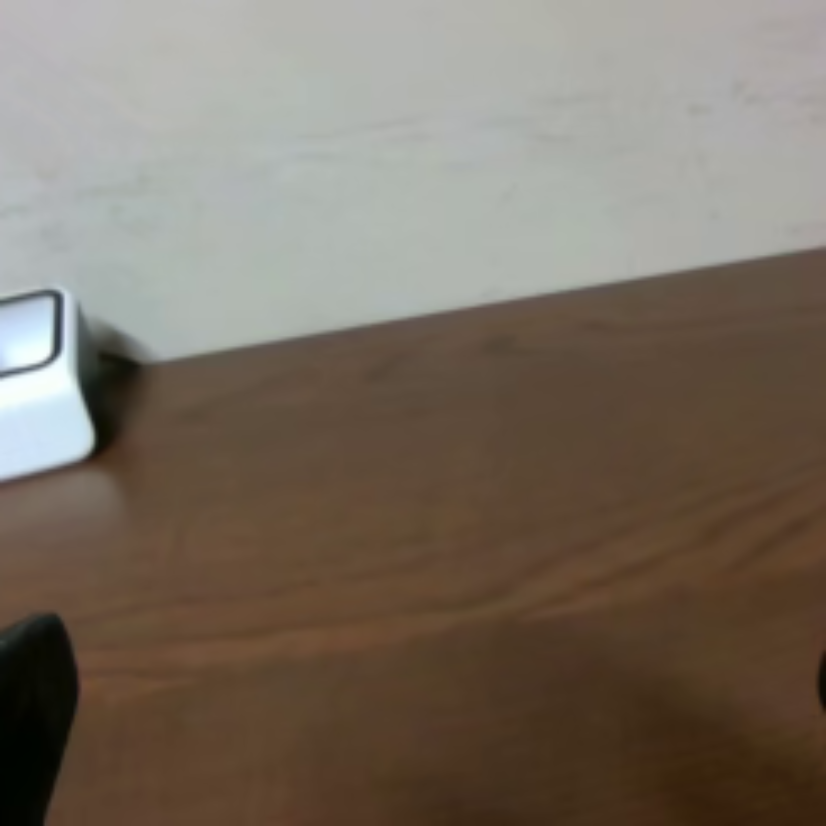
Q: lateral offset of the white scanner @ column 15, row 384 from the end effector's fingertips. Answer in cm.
left 26.2
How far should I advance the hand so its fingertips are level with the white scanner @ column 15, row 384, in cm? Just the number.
34.6
